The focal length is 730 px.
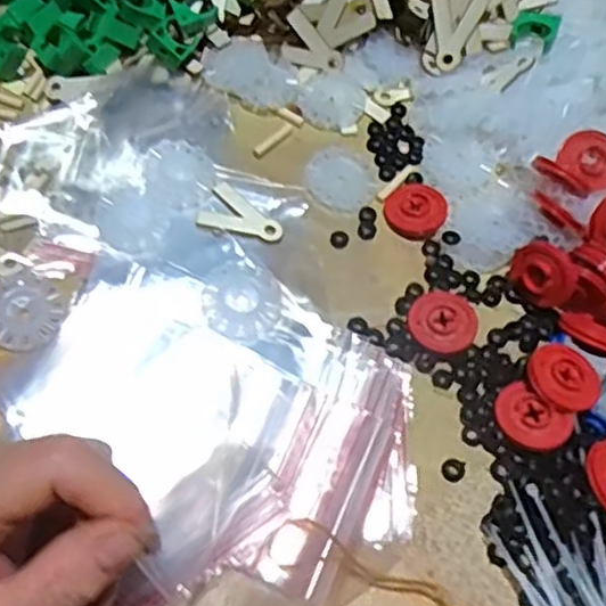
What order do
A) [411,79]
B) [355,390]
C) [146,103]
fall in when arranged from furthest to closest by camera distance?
[411,79] > [146,103] > [355,390]

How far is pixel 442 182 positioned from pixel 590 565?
0.650ft

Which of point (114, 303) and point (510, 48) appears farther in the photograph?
point (510, 48)

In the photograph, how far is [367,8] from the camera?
1.410 ft

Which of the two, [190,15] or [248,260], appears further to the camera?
[190,15]

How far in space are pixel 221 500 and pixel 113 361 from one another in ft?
0.260

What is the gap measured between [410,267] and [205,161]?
4.91 inches

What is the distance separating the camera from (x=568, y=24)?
0.451 m

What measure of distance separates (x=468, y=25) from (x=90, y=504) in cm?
34.3

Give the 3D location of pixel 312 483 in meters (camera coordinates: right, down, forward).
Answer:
(0.003, 0.077, 0.328)

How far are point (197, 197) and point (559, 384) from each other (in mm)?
198

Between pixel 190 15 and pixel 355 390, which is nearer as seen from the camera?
pixel 355 390

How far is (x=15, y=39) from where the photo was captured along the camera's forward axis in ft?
1.323

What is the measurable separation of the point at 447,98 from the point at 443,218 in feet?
0.256

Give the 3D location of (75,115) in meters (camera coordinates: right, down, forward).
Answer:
(-0.125, -0.103, 0.386)

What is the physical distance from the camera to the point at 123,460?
1.028 feet

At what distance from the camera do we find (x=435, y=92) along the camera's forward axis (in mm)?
434

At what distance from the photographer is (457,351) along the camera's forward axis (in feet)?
1.219

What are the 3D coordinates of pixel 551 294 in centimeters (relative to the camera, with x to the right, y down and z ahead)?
(12.0, -0.5, 37.8)

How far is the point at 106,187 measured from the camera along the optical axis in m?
0.380

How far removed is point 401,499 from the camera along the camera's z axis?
0.342 m

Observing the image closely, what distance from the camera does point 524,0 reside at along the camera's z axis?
0.456 m

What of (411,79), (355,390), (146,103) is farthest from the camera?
(411,79)
